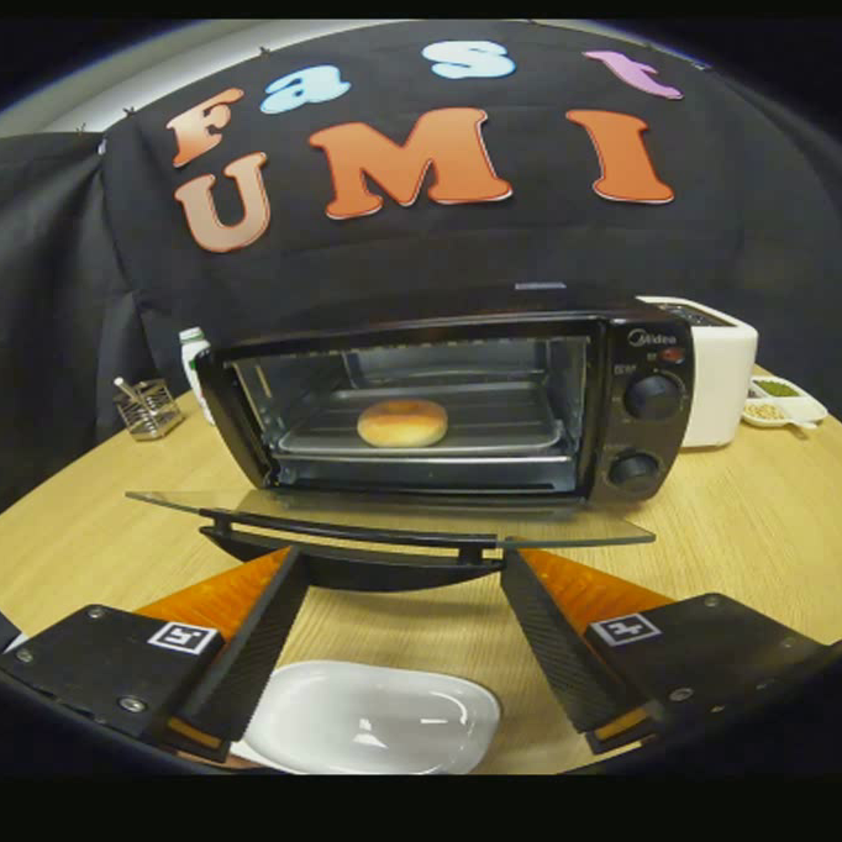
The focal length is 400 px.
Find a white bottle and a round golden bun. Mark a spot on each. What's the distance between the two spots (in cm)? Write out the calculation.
White bottle: at (195, 359), depth ~ 29.5 cm
Round golden bun: at (401, 422), depth ~ 31.6 cm
Gap in the image plane ~ 17.7 cm
Depth gap = 31.6 - 29.5 = 2.1 cm
Distance = sqrt(gap in the image plane**2 + depth gap**2) = sqrt(17.7**2 + 2.1**2) = 17.8 cm
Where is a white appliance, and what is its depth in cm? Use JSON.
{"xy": [721, 369], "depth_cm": 30.0}
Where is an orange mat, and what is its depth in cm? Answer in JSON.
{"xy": [221, 595], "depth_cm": 10.5}
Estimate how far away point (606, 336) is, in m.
0.22
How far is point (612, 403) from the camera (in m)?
0.23
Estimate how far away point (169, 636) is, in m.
0.07
